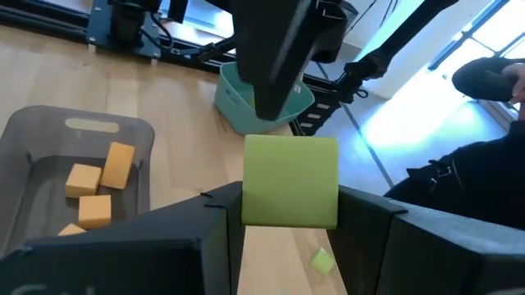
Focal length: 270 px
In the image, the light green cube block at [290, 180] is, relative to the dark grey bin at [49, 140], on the right.
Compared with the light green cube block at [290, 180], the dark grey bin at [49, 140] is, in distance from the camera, farther.
